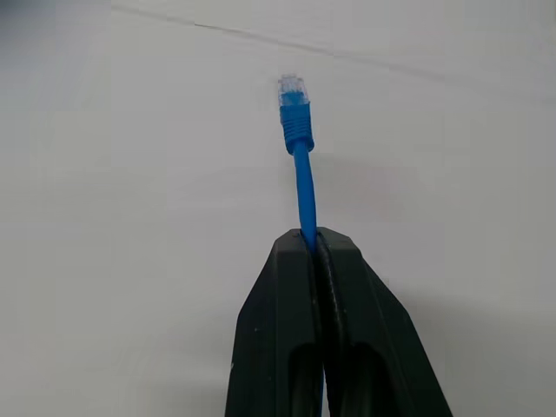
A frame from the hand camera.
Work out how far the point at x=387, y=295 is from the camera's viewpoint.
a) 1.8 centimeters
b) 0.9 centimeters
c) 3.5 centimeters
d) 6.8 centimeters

d)

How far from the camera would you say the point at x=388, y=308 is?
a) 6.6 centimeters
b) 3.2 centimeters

a)

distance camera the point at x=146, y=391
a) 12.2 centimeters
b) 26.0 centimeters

a)

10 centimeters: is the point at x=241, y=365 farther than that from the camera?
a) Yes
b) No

b)

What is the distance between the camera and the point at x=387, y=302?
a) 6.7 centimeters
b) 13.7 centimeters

a)

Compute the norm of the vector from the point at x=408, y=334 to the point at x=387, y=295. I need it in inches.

0.3 inches

